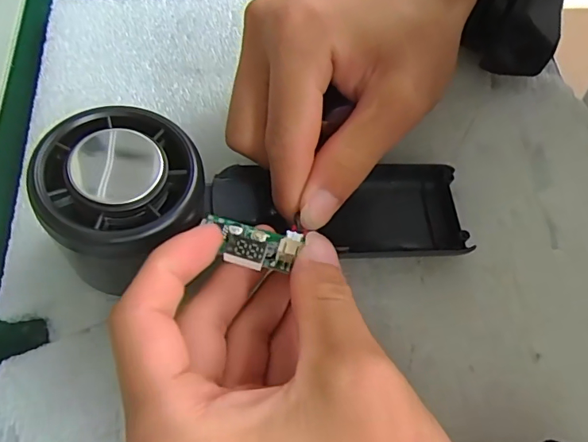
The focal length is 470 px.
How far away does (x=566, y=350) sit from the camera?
0.627 ft

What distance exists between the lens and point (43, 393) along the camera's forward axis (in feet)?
0.581

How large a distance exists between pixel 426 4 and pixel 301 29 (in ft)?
0.178

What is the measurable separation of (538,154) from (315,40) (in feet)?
0.441

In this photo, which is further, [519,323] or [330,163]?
[519,323]

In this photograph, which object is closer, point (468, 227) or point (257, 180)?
point (257, 180)

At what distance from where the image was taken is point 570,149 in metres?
0.229

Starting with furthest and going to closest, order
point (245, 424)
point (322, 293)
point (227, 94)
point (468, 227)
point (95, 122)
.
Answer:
point (227, 94), point (468, 227), point (95, 122), point (322, 293), point (245, 424)

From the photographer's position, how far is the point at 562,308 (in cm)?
19.7

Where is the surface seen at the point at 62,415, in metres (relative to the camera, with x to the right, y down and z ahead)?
(-0.086, 0.072, 0.175)

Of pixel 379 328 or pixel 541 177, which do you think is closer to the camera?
pixel 379 328

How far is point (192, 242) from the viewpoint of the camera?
0.474 ft

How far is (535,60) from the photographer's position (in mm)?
225

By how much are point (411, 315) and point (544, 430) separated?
0.063 metres

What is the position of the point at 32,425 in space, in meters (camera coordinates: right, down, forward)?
(-0.096, 0.075, 0.173)

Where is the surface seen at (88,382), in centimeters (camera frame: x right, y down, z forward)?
(-7.8, 6.2, 18.1)

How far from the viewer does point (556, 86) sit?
9.69 inches

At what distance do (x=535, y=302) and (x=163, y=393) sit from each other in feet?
0.519

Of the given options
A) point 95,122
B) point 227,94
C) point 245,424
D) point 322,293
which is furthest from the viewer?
point 227,94

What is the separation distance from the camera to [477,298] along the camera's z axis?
0.655 feet

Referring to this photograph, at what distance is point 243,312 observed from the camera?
16.1 cm

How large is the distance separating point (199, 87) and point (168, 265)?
0.131 m

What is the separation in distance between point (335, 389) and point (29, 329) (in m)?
0.147
